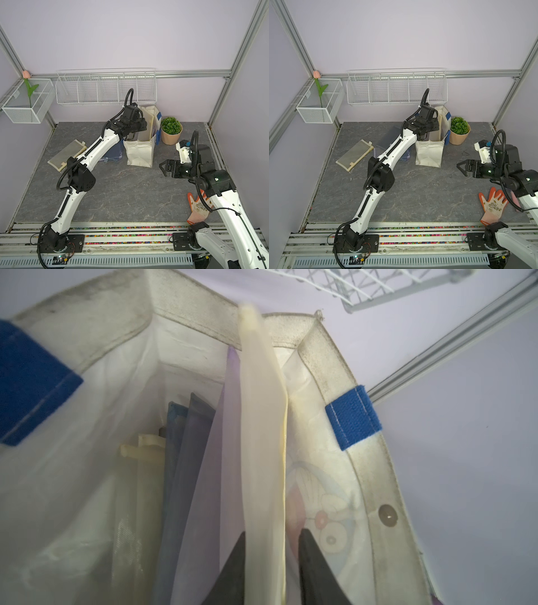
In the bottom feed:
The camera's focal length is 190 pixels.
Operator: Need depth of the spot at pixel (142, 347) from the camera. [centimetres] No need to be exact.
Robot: about 12 centimetres
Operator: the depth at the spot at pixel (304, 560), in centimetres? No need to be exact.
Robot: about 8 centimetres
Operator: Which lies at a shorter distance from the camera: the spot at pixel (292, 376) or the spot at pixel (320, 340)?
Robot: the spot at pixel (320, 340)
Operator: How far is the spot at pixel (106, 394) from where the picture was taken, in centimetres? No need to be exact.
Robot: about 11 centimetres
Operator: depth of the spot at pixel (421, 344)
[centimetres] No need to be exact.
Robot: about 42 centimetres
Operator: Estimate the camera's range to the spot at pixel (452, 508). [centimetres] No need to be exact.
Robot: about 43 centimetres
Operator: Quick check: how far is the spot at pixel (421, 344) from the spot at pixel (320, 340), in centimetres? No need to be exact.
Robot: about 41 centimetres
